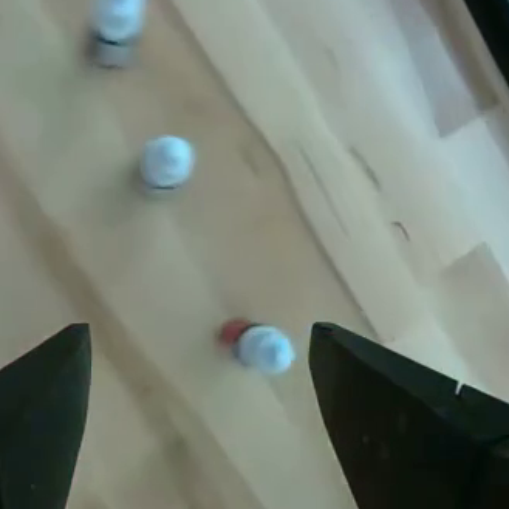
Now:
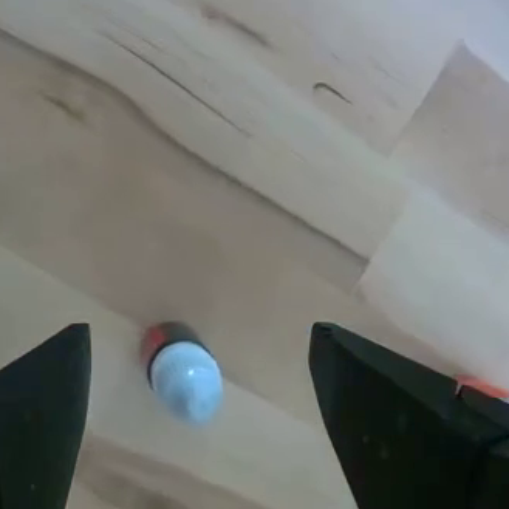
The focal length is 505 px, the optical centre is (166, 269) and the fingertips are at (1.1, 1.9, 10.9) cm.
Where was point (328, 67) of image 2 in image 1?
[407, 215]
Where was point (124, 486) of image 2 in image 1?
[165, 420]
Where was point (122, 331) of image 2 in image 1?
[215, 313]
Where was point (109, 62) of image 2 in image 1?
[286, 150]
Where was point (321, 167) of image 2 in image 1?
[378, 272]
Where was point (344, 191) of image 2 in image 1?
[386, 293]
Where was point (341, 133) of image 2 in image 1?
[398, 258]
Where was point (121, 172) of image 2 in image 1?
[264, 217]
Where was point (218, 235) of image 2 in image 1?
[301, 282]
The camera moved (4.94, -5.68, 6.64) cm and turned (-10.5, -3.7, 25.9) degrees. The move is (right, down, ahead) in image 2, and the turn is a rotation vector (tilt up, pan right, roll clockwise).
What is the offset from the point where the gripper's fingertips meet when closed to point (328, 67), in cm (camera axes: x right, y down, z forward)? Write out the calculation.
Same point in image 1: (407, 215)
Lens distortion: small
Without the rotation = (407, 215) rotated by (10.5, 3.7, -25.9) degrees = (388, -1)
Parallax in y = -1 - 67 = -68 px
Pixels from centre = -1 - 269 = -270 px
Depth = (focal length × move down - pixels from centre × move ahead) / parallax = (505 × (-5.68) - (-270) × 6.64) / (-68) = (-2868.4 - (-1792.8)) / (-68) = -1075.6 / (-68) = 15.8 cm
Right of the camera = (x - centre x) × depth / focal length = (328 - 166) × 15.8 / 505 = 5.1 cm
Down from the camera = (y - centre y) × depth / focal length = (67 - 269) × 15.8 / 505 = -6.3 cm
From the fingertips = (right, down, depth) - fingertips = (5.1, -6.3, 15.8) - (1.1, 1.9, 10.9) = (4.0, -8.2, 4.9) cm
Is that point where the fingertips would close? no
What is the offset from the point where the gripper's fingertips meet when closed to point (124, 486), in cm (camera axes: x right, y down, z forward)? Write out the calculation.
Same point in image 1: (165, 420)
Lens distortion: small
Without the rotation = (165, 420) rotated by (10.5, 3.7, -25.9) degrees = (240, 306)
Parallax in y = 306 - 486 = -180 px
Pixels from centre = 306 - 269 = 37 px
Depth = (focal length × move down - pixels from centre × move ahead) / parallax = (505 × (-5.68) - 37 × 6.64) / (-180) = (-2868.4 - 245.68) / (-180) = -3114.08 / (-180) = 17.3 cm
Right of the camera = (x - centre x) × depth / focal length = (124 - 166) × 17.3 / 505 = -1.4 cm
Down from the camera = (y - centre y) × depth / focal length = (486 - 269) × 17.3 / 505 = 7.4 cm
From the fingertips = (right, down, depth) - fingertips = (-1.4, 7.4, 17.3) - (1.1, 1.9, 10.9) = (-2.5, 5.5, 6.4) cm
Is that point where the fingertips would close? no
